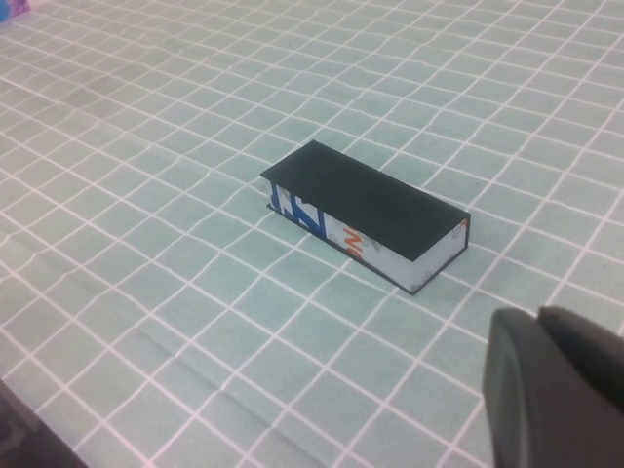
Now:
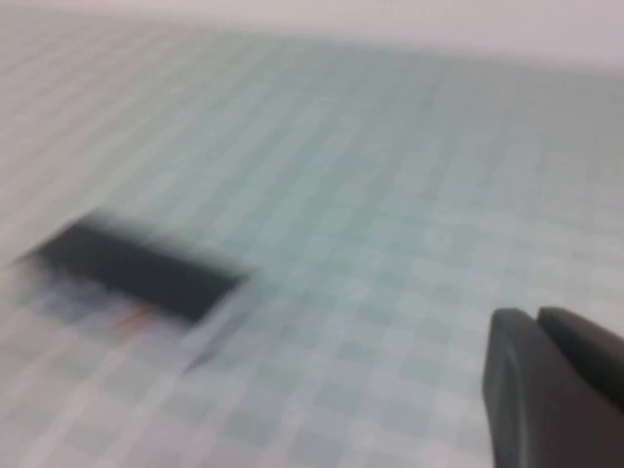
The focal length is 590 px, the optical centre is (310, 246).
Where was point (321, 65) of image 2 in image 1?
[543, 19]
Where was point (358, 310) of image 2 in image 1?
[555, 275]
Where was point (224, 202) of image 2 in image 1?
[425, 153]
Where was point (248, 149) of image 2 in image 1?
[454, 102]
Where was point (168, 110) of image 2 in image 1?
[378, 60]
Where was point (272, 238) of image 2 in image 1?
[470, 193]
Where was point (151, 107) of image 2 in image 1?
[362, 56]
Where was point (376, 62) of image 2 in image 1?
[607, 18]
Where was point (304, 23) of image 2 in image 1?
out of view
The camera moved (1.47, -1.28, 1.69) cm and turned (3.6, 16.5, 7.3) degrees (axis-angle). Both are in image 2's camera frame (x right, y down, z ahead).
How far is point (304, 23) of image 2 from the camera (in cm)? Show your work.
Match in image 1: out of view, so can't triangulate
Estimated depth ≈ 80.0 cm
